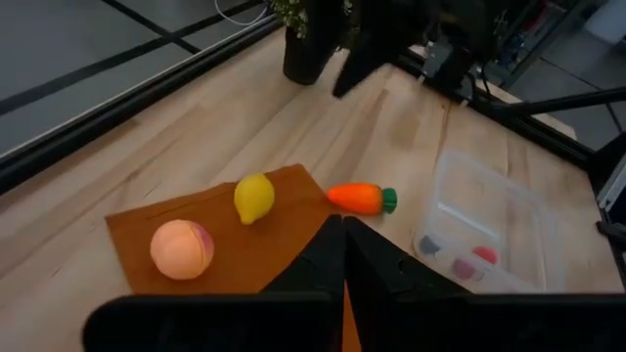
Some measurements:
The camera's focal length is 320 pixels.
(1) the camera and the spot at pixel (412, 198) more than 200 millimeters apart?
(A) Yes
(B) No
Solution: (A) Yes
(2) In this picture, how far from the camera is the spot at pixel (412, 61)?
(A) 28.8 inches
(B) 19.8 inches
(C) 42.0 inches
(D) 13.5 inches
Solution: (A) 28.8 inches
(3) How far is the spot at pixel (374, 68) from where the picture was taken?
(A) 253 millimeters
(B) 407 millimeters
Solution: (A) 253 millimeters
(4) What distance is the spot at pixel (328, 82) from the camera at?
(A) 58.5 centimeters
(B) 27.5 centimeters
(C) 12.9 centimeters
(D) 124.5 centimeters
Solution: (A) 58.5 centimeters
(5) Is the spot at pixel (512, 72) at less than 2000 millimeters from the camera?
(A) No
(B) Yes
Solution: (A) No
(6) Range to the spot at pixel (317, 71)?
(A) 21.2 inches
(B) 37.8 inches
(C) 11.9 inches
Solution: (A) 21.2 inches
